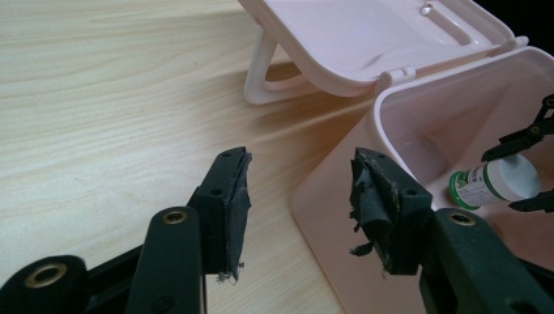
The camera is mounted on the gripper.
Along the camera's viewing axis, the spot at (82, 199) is 19.1 centimeters out.
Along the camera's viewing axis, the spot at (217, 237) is 7.4 centimeters out.
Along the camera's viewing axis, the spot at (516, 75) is 24.1 centimeters out.
